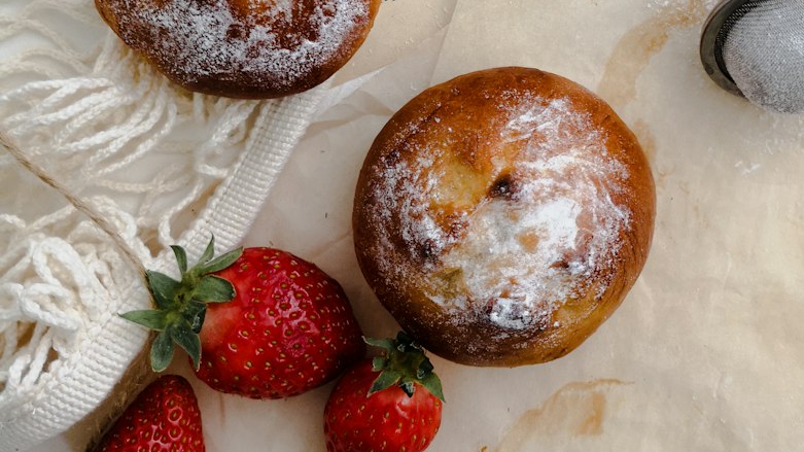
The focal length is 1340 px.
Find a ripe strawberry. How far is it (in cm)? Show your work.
Location: (251, 320)
Opposite edges: (126, 312), (361, 340)
Span in pixels = √((361 - 126)² + (340 - 312)²) = 237 px
Actual span ≈ 5.7 cm
Distance from the camera = focal length × actual span / span in pixels = 1340 × 5.7 / 237 = 32.2 cm
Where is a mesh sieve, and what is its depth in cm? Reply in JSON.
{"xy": [799, 47], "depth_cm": 32.3}
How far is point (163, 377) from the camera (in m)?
0.339
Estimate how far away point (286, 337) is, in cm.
32.3
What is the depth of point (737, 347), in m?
0.348
